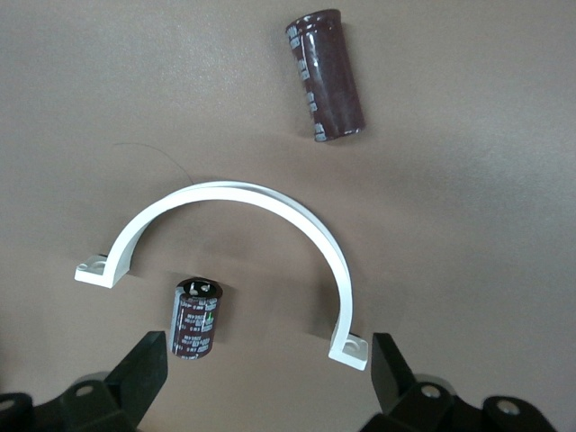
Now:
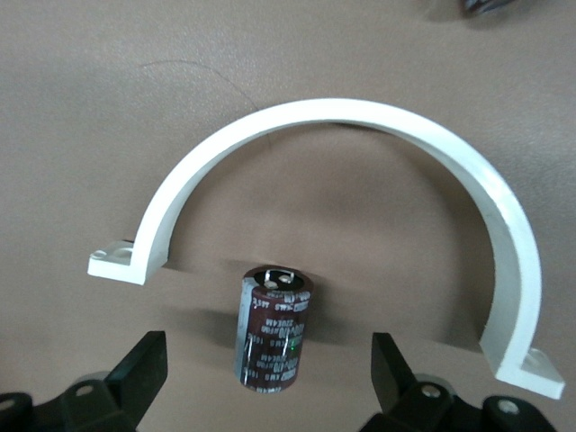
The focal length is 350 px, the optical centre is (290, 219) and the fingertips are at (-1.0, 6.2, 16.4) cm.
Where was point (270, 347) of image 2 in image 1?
[190, 331]
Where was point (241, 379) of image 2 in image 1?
[172, 350]
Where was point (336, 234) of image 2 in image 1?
[240, 261]
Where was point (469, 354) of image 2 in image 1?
[321, 341]
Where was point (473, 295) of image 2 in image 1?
[327, 304]
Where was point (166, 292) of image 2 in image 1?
[127, 290]
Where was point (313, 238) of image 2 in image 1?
[226, 262]
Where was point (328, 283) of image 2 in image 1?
[234, 291]
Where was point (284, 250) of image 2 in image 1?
[207, 268]
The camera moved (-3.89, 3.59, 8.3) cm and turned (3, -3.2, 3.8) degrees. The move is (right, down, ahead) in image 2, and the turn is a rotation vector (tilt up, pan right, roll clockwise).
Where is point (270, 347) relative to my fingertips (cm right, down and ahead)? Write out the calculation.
In image 1: (190, 331)
Lens distortion: small
With the camera's turn undone = (190, 331) rotated by (-3, 3.2, -3.8) degrees = (217, 356)
Disparity in x = 217 - 270 = -53 px
Pixels from centre = 217 - 290 = -73 px
Depth = (focal length * move right - pixels from centre * move ahead) / disparity = (350 * (-3.89) - (-73) * 8.3) / (-53) = (-1361.5 - (-605.9)) / (-53) = -755.6 / (-53) = 14.3 cm
Right of the camera = (x - centre x) * depth / focal length = (270 - 290) * 14.3 / 350 = -0.8 cm
Down from the camera = (y - centre y) * depth / focal length = (347 - 219) * 14.3 / 350 = 5.2 cm
Offset = (right, down, depth) - fingertips = (-0.8, 5.2, 14.3) - (-1.0, 6.2, 16.4) = (0.2, -1.0, -2.1) cm
Between the fingers? maybe
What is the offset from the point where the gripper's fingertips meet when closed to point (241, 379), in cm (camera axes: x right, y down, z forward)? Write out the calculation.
In image 1: (172, 350)
Lens distortion: small
With the camera's turn undone = (172, 350) rotated by (-3, 3.2, -3.8) degrees = (201, 376)
Disparity in x = 201 - 241 = -40 px
Pixels from centre = 201 - 290 = -89 px
Depth = (focal length * move right - pixels from centre * move ahead) / disparity = (350 * (-3.89) - (-89) * 8.3) / (-40) = (-1361.5 - (-738.7)) / (-40) = -622.8 / (-40) = 15.6 cm
Right of the camera = (x - centre x) * depth / focal length = (241 - 290) * 15.6 / 350 = -2.2 cm
Down from the camera = (y - centre y) * depth / focal length = (379 - 219) * 15.6 / 350 = 7.1 cm
Offset = (right, down, depth) - fingertips = (-2.2, 7.1, 15.6) - (-1.0, 6.2, 16.4) = (-1.2, 0.9, -0.8) cm
Between the fingers? yes
